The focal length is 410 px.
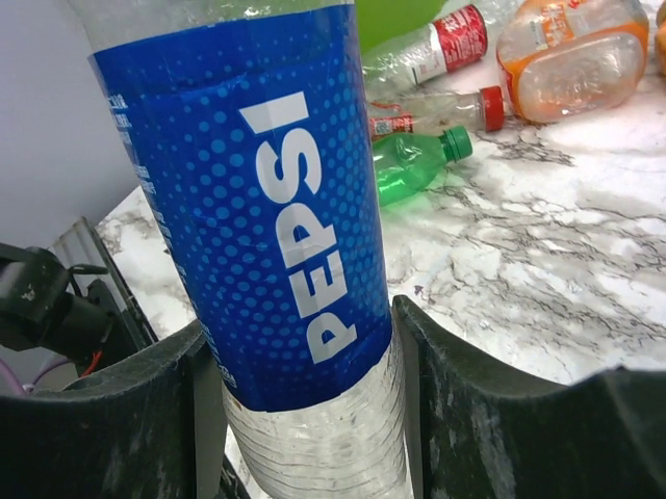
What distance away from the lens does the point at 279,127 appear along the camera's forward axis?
0.219ft

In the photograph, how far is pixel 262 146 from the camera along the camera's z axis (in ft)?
0.218

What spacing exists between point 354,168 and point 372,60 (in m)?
0.453

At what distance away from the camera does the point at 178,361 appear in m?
0.089

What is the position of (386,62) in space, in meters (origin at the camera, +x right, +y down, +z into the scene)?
(0.058, -0.220, 0.471)

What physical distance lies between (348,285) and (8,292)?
41.5 centimetres

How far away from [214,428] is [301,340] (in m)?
0.044

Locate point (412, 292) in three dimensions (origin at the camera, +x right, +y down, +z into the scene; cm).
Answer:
(6.4, 3.4, 34.5)

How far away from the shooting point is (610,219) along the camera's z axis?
0.307 meters

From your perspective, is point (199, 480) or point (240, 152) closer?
point (240, 152)

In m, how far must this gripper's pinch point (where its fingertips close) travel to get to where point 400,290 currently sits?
0.211

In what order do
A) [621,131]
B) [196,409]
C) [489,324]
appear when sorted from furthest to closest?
1. [621,131]
2. [489,324]
3. [196,409]

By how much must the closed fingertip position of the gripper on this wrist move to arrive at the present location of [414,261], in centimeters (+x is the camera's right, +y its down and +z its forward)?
(7.5, -1.2, 21.2)

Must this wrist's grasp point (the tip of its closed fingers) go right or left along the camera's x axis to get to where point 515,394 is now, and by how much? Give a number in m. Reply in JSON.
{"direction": "right", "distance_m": 0.033}

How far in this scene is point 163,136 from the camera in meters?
0.063

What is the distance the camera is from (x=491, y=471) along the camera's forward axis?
6.0cm

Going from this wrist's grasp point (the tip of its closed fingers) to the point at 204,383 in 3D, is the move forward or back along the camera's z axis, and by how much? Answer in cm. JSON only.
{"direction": "back", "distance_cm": 5.0}

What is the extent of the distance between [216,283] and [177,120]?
3.0cm

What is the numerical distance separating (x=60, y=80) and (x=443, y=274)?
0.604m

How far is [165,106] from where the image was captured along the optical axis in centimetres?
6.1

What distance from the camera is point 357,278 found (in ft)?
0.289

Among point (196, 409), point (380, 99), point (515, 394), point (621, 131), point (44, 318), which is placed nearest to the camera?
point (515, 394)

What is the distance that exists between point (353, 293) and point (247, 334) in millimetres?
24

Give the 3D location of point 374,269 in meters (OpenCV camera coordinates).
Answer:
(0.009, 0.004, 0.093)

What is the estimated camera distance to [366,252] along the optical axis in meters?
0.089

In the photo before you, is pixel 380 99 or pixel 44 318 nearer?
pixel 44 318

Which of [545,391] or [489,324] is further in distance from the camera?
[489,324]
